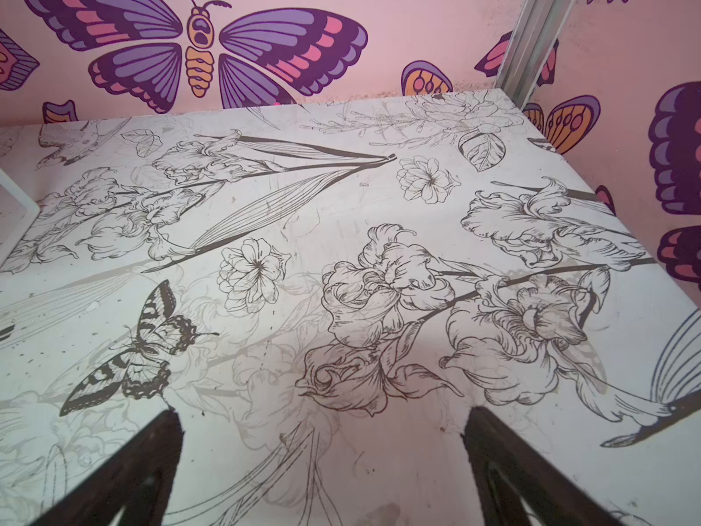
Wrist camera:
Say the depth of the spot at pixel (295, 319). Relative to the camera, the spot at pixel (295, 319) sits at a depth of 20 centimeters.
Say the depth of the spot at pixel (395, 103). Relative to the camera, the spot at pixel (395, 103) sits at a depth of 37 centimeters.
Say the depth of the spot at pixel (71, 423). Relative to the camera, the spot at pixel (71, 423) sits at a depth of 15 centimeters.
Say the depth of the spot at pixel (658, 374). Relative to the camera, the spot at pixel (658, 374) sits at a depth of 19 centimeters.
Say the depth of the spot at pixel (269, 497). Relative to the camera, the spot at pixel (269, 497) sits at a depth of 14 centimeters.
